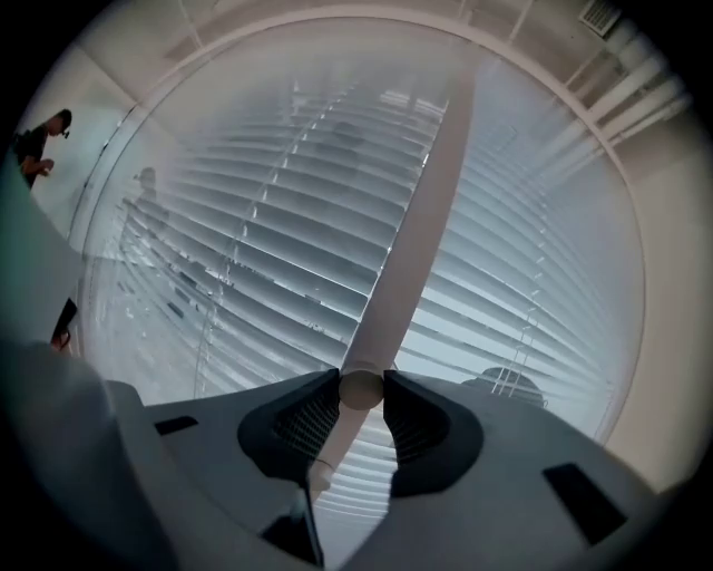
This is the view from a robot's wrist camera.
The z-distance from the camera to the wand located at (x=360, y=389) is 9.9 cm.
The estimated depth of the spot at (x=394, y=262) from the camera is 11.4 cm.
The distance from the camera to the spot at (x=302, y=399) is 6.8 cm.
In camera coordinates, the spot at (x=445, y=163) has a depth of 11.6 cm.
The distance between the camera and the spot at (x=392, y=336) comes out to 11.1 cm.
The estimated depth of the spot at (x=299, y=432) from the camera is 6.6 cm.
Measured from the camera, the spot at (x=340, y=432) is 10.5 cm away.
